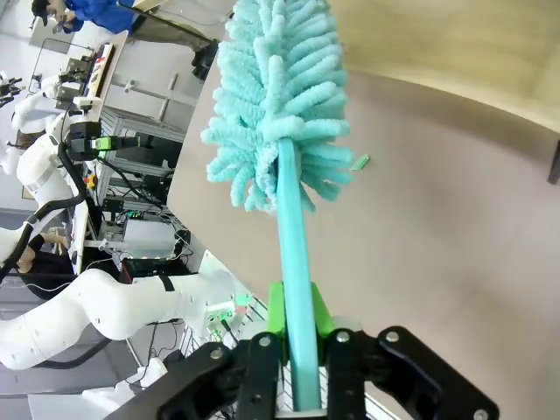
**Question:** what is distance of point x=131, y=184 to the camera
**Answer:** The camera is 84.2 inches from point x=131, y=184.

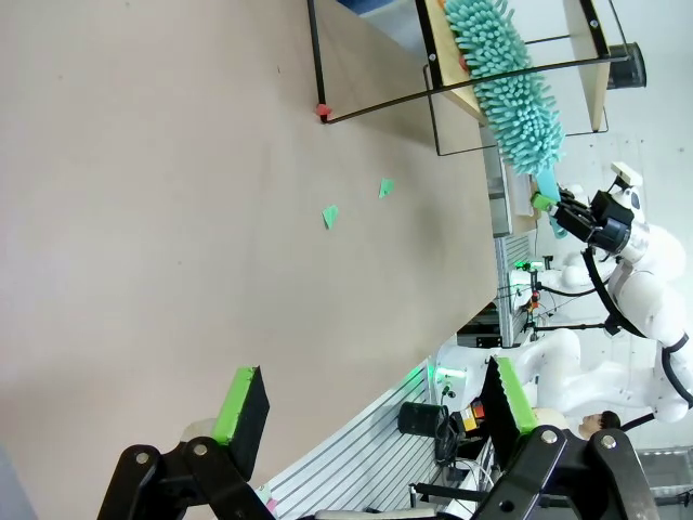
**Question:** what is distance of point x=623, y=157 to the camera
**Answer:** The camera is 103.2 inches from point x=623, y=157.

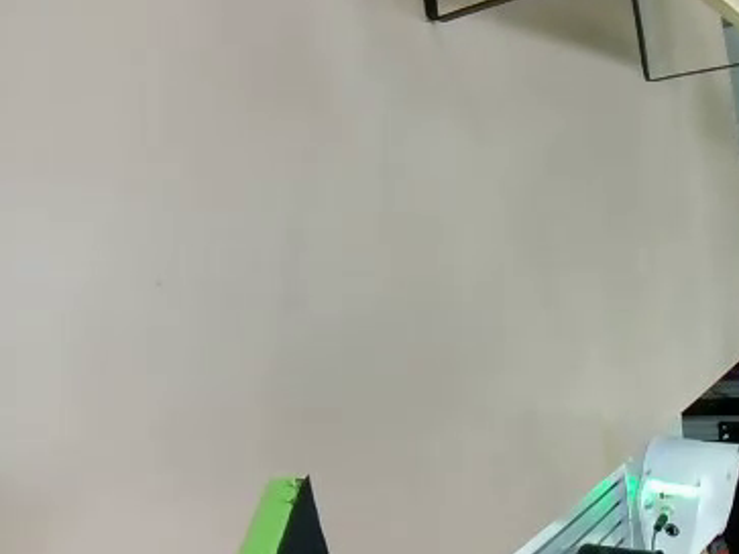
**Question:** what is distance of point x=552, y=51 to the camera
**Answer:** The camera is 23.5 inches from point x=552, y=51.

